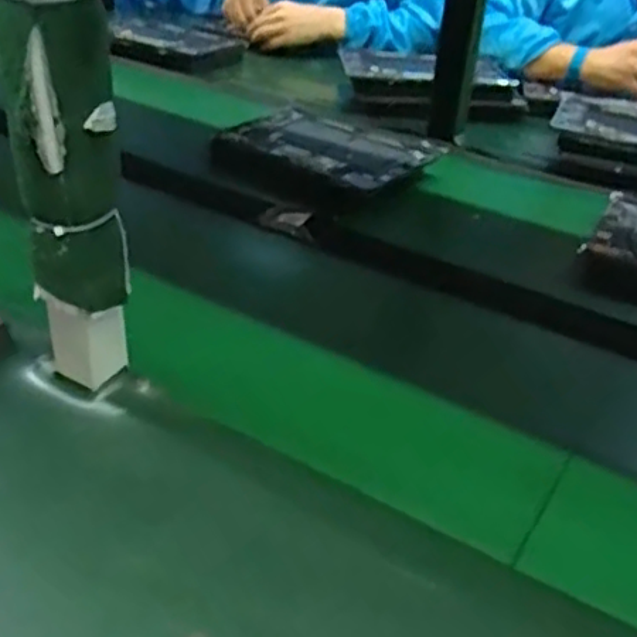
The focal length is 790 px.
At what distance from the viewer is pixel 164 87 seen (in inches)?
52.07

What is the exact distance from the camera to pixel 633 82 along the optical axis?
125.5cm

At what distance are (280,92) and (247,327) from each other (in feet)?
2.753

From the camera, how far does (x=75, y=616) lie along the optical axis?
458 mm

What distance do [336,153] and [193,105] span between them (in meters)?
0.435

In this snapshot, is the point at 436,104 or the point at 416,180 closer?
the point at 416,180

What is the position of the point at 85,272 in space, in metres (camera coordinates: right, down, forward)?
(-0.166, -0.033, 0.561)

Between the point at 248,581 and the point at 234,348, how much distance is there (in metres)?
0.232

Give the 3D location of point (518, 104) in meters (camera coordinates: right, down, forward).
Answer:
(0.297, -0.318, 1.186)

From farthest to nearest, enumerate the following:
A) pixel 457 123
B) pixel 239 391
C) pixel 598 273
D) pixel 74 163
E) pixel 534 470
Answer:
pixel 457 123 > pixel 598 273 > pixel 239 391 > pixel 534 470 > pixel 74 163

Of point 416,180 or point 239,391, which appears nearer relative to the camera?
point 239,391

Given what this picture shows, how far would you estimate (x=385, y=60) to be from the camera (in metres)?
1.324

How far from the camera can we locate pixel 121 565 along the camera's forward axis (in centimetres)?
48.5

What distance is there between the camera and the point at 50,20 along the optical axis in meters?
0.453

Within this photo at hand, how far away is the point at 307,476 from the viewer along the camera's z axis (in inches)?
21.54

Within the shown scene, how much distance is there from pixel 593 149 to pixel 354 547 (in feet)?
2.350

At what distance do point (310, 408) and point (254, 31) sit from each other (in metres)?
1.011

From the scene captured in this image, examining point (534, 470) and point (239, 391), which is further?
point (239, 391)

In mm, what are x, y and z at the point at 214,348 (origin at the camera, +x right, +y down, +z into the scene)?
(-88, 26, 663)

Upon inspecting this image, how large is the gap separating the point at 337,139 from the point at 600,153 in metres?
0.336

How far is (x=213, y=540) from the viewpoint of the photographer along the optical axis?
498mm

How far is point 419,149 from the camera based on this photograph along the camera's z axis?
103.0 centimetres

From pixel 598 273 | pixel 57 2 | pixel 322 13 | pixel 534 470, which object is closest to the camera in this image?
pixel 57 2
